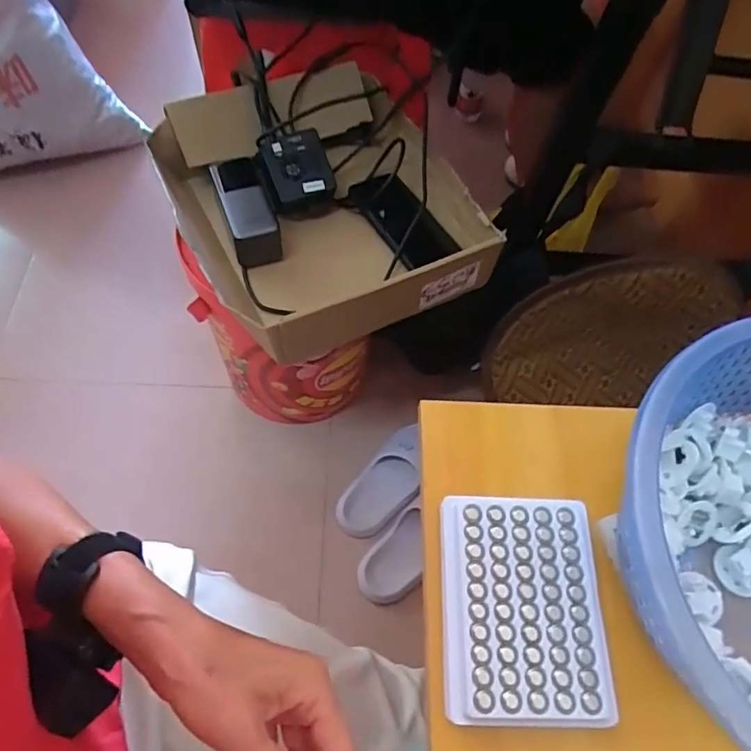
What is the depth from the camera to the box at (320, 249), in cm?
64.3
